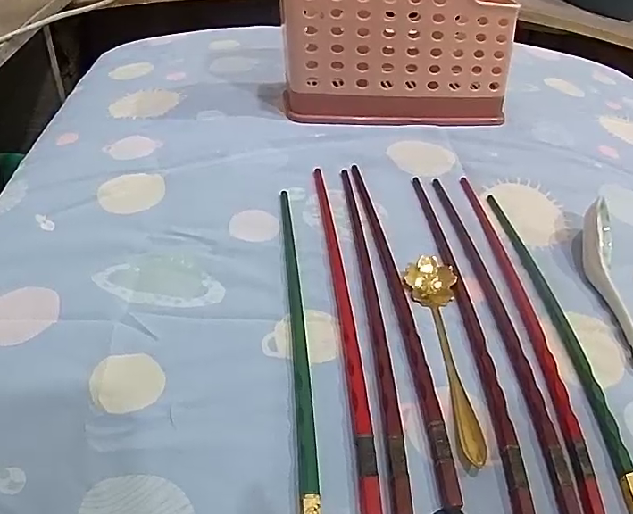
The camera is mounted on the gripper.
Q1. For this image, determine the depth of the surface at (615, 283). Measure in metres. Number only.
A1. 0.307

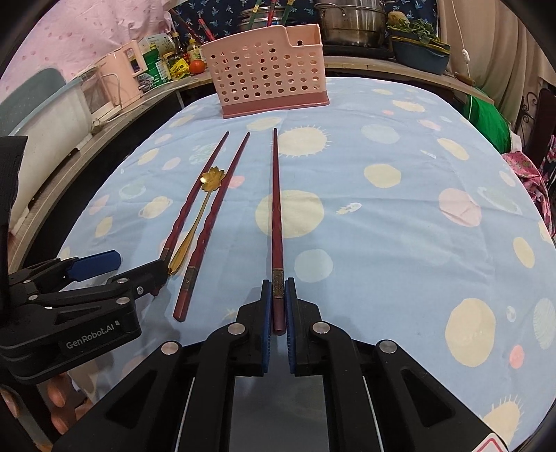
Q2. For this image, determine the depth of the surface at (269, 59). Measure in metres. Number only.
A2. 0.241

